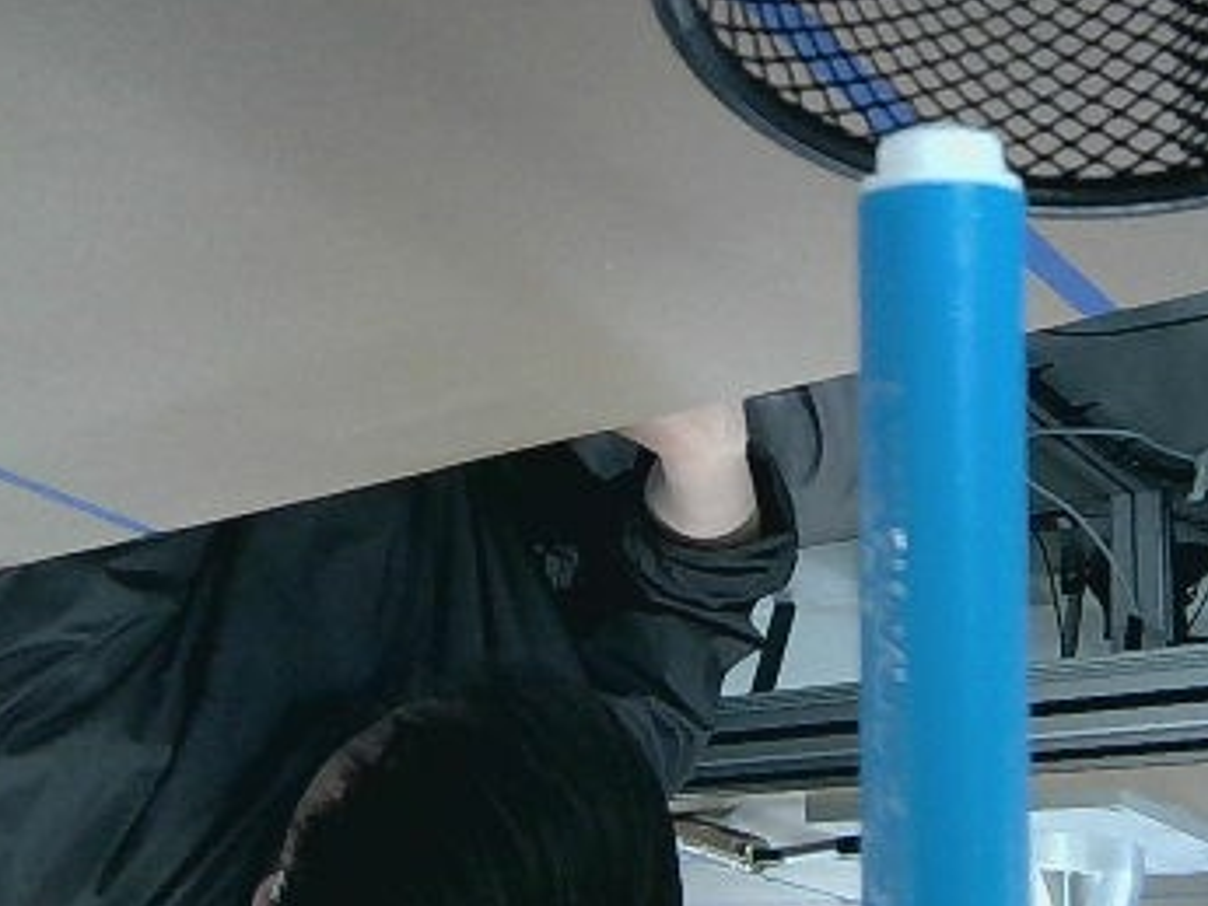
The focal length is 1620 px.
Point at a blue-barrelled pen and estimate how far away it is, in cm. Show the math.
Position in the image: (943, 638)
Edge pixels: (861, 644), (1026, 643)
Apparent span = √((1026 - 861)² + (644 - 643)²) = 165 px
Real span ≈ 1.3 cm
Depth = focal length · real span / apparent span = 1620 · 1.3 / 165 = 12.8 cm
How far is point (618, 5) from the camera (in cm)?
32.4
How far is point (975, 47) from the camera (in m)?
0.198
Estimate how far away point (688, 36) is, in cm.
17.3
